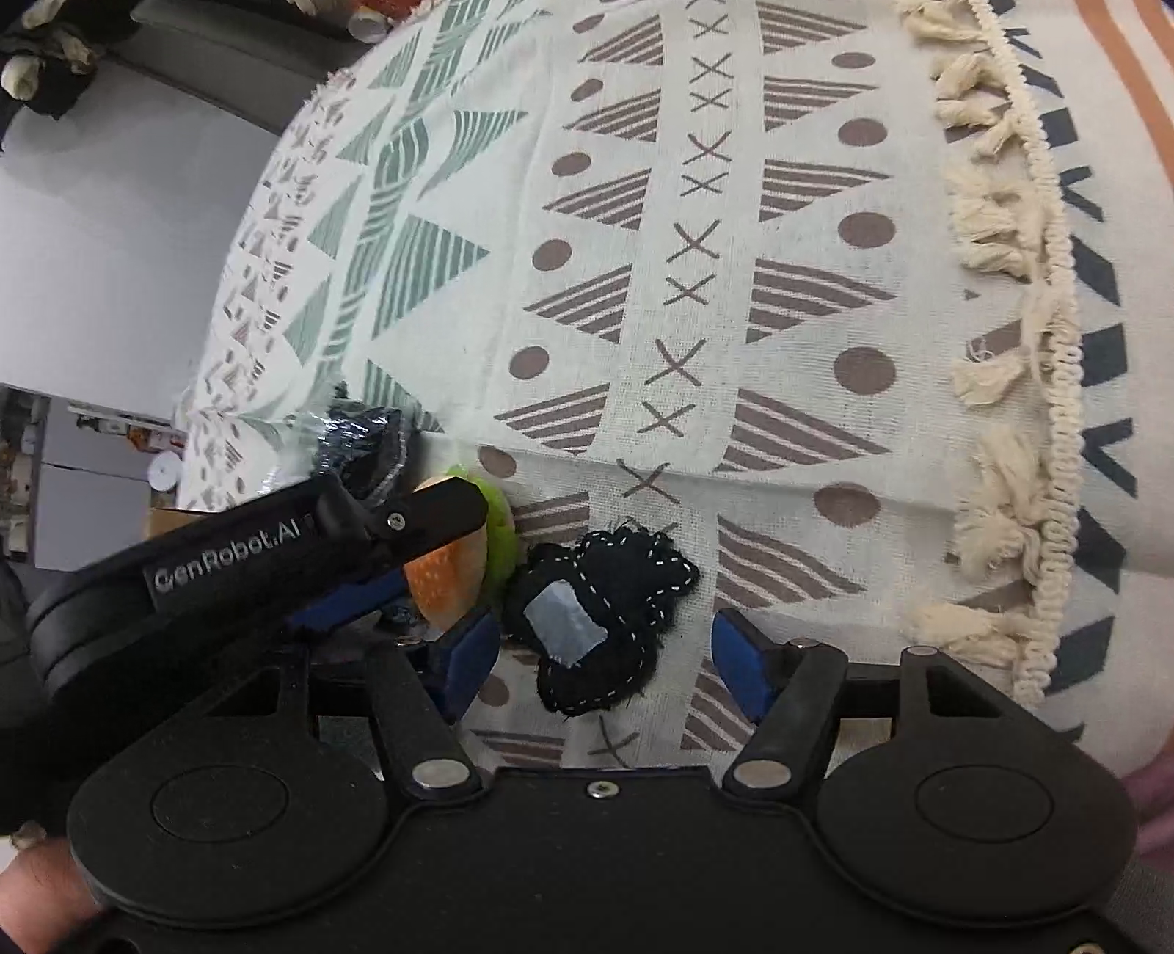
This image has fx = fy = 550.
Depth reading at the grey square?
It's roughly 0.162 m from the lens.
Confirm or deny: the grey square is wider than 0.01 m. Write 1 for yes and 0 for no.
1
